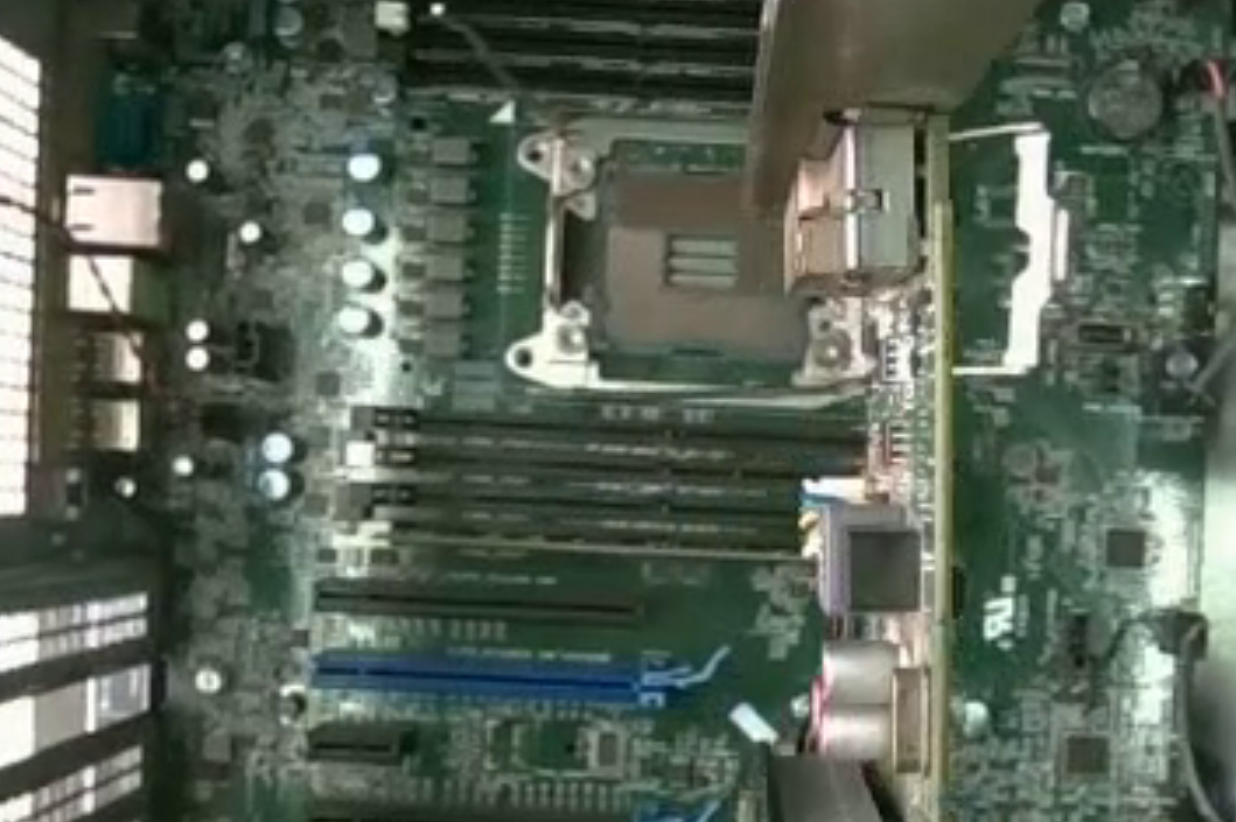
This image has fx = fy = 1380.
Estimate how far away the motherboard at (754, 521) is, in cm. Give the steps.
Actual size ≈ 28.6 cm
Endpoints: (163, 507), (1196, 532)
Size in the image = √((1196 − 163)² + (532 − 507)²) = 1033 px
Depth = focal length × actual size ÷ size in the image = 1380 × 28.6 ÷ 1033 = 38.2 cm
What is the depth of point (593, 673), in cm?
37.9
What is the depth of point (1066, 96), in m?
0.382
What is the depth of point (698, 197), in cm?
37.8
